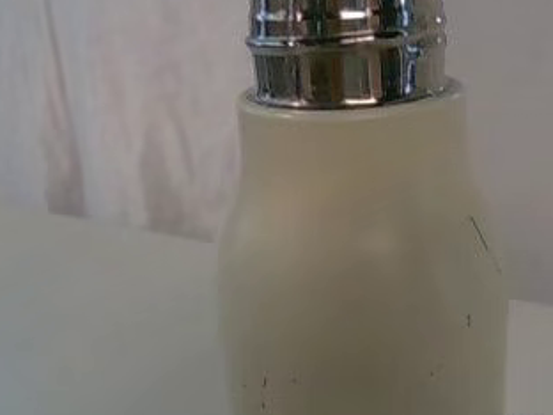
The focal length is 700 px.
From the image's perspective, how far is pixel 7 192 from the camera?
0.805 meters

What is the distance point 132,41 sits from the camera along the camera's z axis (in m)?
0.637

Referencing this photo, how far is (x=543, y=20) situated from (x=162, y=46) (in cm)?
32.7

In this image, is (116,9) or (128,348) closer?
(128,348)

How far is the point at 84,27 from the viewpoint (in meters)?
0.663

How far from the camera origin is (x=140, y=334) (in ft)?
1.510

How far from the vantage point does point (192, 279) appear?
1.741ft

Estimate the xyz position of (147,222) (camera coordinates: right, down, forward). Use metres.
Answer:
(-0.125, 0.015, 0.705)

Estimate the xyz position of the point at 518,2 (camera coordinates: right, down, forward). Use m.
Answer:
(0.158, -0.134, 0.446)

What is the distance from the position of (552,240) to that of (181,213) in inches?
13.64

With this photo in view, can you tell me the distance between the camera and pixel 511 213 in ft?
1.618

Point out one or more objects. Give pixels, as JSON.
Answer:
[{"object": "thermos", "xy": [358, 323]}]

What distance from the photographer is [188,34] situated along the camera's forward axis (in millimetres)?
603

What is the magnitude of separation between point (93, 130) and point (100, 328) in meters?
0.285

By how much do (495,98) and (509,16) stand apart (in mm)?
55

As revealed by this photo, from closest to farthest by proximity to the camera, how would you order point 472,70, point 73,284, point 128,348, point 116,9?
point 128,348
point 472,70
point 73,284
point 116,9

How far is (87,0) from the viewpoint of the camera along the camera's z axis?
25.57 inches
